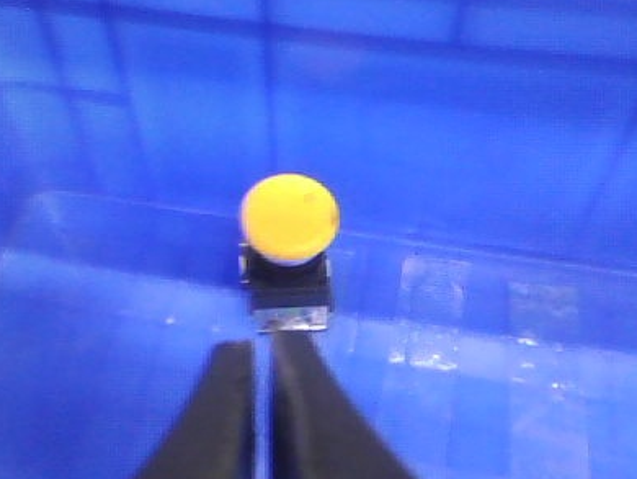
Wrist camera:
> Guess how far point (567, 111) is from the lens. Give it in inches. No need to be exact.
12
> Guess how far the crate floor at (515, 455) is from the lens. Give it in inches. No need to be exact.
13
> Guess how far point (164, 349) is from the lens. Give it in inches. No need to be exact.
14
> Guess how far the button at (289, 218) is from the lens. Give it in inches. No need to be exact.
12
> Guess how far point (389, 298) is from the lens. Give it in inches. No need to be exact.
14
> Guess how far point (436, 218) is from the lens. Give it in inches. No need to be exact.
14
